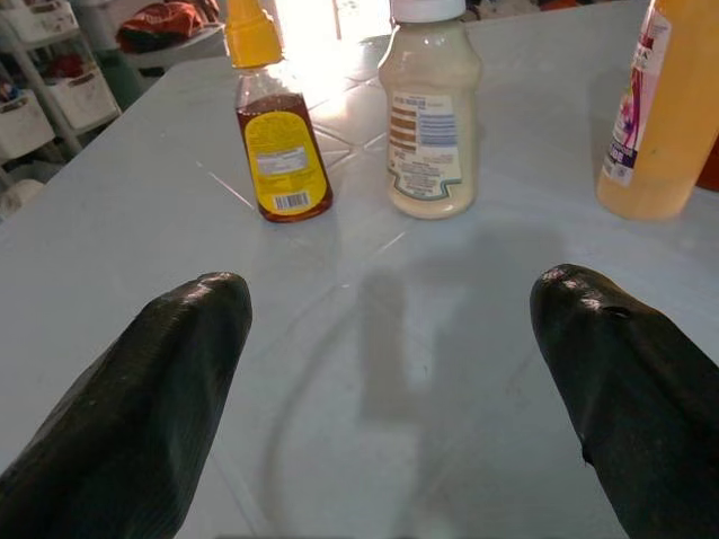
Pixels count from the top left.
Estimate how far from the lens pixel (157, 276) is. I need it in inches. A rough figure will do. It's about 12 inches away.
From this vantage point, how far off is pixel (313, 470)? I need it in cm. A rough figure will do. I'd estimate 19 centimeters.
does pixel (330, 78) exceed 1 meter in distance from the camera no
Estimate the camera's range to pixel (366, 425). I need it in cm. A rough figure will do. Maybe 21 centimeters.
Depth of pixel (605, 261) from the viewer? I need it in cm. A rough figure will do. I'd estimate 26 centimeters.
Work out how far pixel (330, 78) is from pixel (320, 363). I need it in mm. About 439 millimeters apart.
